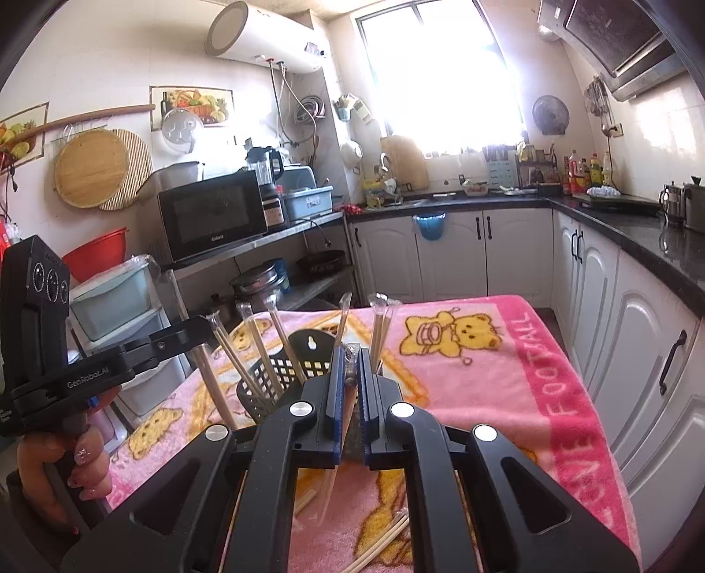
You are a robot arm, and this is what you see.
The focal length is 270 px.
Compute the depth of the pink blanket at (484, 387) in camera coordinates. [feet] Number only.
1.2
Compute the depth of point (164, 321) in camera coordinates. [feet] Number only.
2.6
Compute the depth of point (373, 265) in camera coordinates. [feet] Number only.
5.8
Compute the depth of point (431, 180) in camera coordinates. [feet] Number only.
6.2
